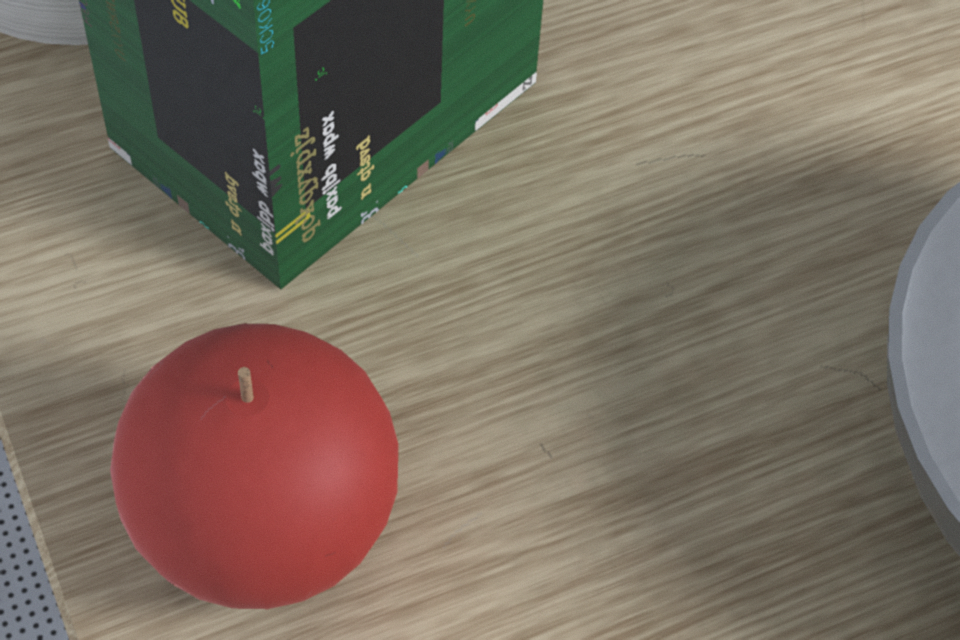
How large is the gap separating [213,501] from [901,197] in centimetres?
21.9

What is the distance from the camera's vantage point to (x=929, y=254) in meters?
0.427

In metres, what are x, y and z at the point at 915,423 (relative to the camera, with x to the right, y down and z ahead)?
(0.095, 0.022, 0.391)

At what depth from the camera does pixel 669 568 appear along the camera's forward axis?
0.427 m

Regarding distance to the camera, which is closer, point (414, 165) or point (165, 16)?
point (165, 16)

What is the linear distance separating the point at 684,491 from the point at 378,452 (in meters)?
0.087

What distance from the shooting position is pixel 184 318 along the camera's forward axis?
46.1 centimetres

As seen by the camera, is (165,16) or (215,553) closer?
(215,553)

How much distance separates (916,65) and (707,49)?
0.060 metres

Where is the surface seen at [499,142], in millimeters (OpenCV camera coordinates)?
(5, -49, 496)

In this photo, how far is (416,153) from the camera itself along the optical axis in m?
0.477

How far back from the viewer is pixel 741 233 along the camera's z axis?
0.482 metres

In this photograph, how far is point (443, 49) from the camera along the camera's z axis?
1.488 ft

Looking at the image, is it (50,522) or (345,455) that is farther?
(50,522)

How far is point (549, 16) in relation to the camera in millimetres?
523

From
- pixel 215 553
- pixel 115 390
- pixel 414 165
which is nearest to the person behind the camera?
pixel 215 553

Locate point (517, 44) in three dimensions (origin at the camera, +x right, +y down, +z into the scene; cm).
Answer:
(1.0, -7.4, 48.4)

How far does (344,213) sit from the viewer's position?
0.467 metres

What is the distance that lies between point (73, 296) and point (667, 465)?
0.158 m

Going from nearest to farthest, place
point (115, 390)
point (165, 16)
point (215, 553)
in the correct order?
point (215, 553) → point (165, 16) → point (115, 390)

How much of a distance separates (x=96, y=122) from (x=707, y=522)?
0.656 feet

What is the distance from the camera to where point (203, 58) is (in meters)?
0.411

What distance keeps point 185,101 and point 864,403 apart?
0.185 metres
